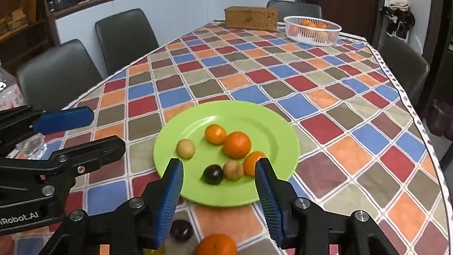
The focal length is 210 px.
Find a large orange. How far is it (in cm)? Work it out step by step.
Pixel: (248, 164)
Edge pixels: (245, 173), (260, 151)
Apparent span = √((260 − 245)² + (173 − 151)²) = 27 px
Actual span ≈ 3.4 cm
Distance = focal length × actual span ÷ apparent span = 210 × 3.4 ÷ 27 = 26.4 cm
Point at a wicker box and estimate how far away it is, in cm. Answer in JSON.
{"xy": [245, 18], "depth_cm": 91.7}
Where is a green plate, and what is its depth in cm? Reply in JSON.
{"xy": [271, 134], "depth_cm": 32.7}
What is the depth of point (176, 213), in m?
0.232
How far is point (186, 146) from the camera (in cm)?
29.4
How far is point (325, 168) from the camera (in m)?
0.273
